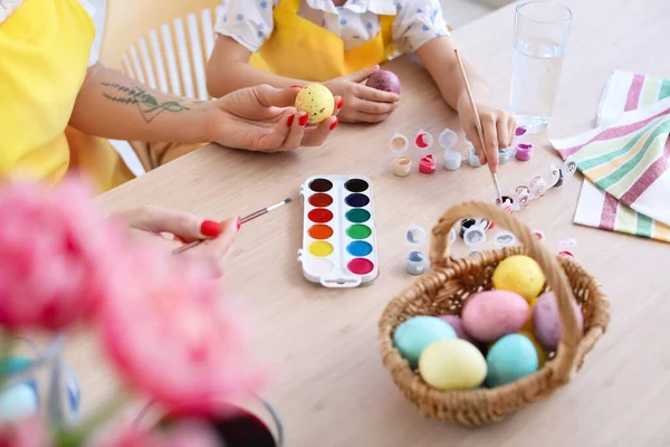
> In this picture, how far from the camera is the yellow egg located at (452, 365) in cm? A rough figure will do. Number only.
96
> the yellow egg located at (452, 365) how wide
Report lengths in cm. A rough figure will do. Number only.
4
> Does the watercolor paint palette located at (338, 231) fit in 5cm of space side to side?
No.
> The paintbrush located at (477, 121) length in cm? A rough figure will do. Number only.
18
> How wide is the easter egg located at (494, 315), so I know how far to open the claw in cm? A rough figure will do. Number only.
4
> i need the depth for the blue egg located at (420, 336)
Report lengths in cm. A rough figure will do. Number only.
100
> Which is further off, the easter egg located at (494, 315) or the paintbrush located at (477, 121)?
paintbrush
